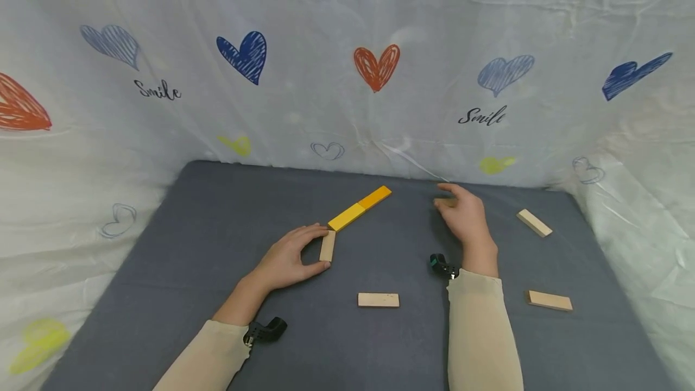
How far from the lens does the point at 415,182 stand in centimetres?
66.8

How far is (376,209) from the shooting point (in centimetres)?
59.8

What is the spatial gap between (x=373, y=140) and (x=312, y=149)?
15.2 centimetres

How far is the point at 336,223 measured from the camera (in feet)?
1.864

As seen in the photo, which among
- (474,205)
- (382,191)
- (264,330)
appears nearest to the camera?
(264,330)

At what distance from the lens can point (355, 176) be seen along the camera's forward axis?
2.180ft

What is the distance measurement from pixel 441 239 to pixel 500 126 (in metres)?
0.279

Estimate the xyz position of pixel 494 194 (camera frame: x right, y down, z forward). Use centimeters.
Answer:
(35.5, -0.1, 63.7)

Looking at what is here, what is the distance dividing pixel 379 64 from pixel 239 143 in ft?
1.185

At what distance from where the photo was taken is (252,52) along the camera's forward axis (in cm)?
38.7

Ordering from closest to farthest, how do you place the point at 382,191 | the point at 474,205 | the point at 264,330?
the point at 264,330
the point at 474,205
the point at 382,191

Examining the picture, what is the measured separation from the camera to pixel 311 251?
1.677 feet

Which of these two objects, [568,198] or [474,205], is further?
[568,198]

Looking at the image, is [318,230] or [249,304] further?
[318,230]

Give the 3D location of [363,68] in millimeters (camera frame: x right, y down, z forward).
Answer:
(20, -218, 400)

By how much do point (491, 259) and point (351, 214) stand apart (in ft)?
0.943

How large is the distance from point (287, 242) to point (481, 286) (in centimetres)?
34.6

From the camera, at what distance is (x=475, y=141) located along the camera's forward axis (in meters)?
0.526

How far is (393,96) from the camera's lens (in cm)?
45.8

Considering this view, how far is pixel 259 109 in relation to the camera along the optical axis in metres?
0.494

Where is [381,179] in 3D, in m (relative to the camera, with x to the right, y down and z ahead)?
(0.079, -0.045, 0.667)

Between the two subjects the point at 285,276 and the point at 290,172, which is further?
the point at 290,172

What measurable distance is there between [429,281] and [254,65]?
52.5 cm
